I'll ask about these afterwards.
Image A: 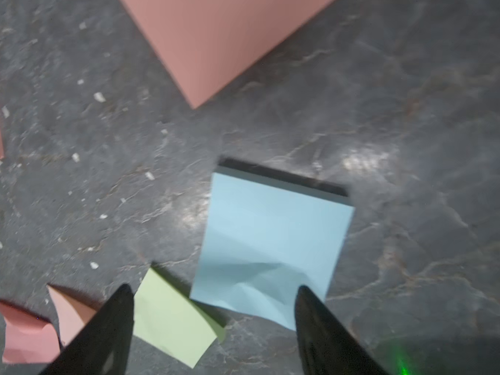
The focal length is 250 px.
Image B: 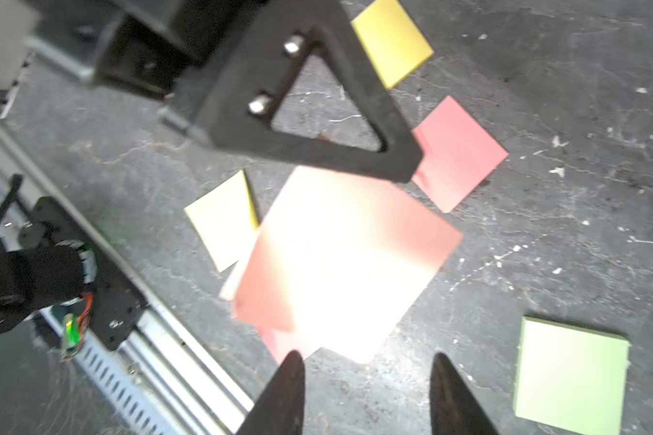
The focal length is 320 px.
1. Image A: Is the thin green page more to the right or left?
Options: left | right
left
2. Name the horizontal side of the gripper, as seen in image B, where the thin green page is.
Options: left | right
right
